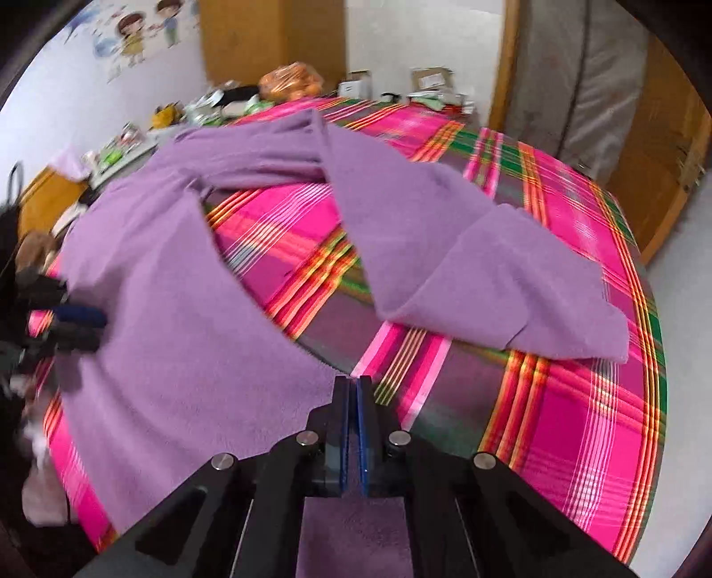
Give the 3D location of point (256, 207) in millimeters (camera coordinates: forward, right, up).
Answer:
(232, -91, 98)

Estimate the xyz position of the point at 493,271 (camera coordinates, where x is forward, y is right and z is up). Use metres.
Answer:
(0.142, 0.081, 0.023)

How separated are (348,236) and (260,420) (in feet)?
0.441

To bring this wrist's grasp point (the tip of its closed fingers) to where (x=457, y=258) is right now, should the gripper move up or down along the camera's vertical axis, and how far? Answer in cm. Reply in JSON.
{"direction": "up", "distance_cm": 6.8}

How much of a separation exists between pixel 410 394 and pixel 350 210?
140 mm

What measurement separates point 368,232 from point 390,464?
0.157 m

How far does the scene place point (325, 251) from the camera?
0.640ft

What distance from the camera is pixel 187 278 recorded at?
17.2cm

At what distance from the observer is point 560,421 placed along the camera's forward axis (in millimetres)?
119

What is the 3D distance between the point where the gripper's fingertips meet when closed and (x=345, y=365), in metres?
0.019

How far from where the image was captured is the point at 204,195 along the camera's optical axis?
9.37 inches

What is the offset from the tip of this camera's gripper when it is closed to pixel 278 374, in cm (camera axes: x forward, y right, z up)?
(0.4, -3.9, 0.5)

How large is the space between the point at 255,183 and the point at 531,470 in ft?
1.042

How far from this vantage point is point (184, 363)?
137 mm

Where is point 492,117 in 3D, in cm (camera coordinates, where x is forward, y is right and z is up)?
(106.4, 76.4, 107.0)

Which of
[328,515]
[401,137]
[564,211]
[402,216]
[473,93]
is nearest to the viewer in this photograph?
[328,515]

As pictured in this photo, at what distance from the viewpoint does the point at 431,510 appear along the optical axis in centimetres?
4.9

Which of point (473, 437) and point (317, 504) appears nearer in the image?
point (317, 504)

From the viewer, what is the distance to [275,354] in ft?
0.459

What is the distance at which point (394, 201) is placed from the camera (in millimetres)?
201

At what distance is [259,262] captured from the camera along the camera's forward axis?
7.49 inches

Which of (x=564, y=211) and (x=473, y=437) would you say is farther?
(x=564, y=211)

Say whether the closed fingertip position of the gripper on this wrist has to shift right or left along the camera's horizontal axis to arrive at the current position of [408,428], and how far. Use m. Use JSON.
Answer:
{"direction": "right", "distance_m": 0.026}

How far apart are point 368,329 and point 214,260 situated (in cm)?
12.2

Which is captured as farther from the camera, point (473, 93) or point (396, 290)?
point (473, 93)

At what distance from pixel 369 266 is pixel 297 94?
1.177 m

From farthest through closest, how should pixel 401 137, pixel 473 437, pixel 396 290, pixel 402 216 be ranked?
1. pixel 401 137
2. pixel 402 216
3. pixel 396 290
4. pixel 473 437
